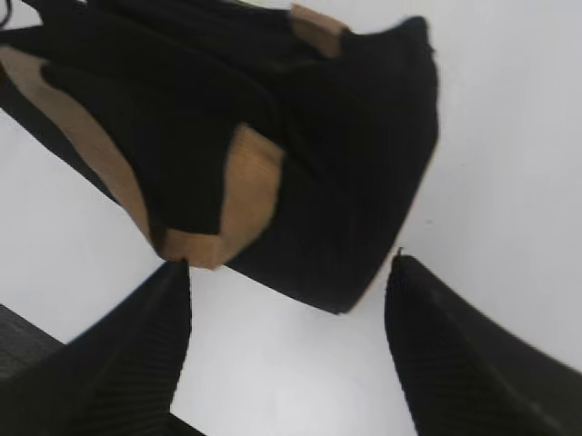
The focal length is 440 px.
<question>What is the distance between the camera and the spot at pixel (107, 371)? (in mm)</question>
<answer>71 millimeters.</answer>
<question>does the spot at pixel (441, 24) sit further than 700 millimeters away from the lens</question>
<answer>No.</answer>
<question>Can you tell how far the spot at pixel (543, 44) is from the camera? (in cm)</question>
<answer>36.6 centimeters.</answer>
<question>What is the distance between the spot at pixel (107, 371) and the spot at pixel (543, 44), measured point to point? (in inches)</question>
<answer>16.0 inches.</answer>
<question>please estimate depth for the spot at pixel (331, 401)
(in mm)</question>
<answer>341 millimeters.</answer>
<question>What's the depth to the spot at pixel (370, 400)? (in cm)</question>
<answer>33.6 centimeters.</answer>
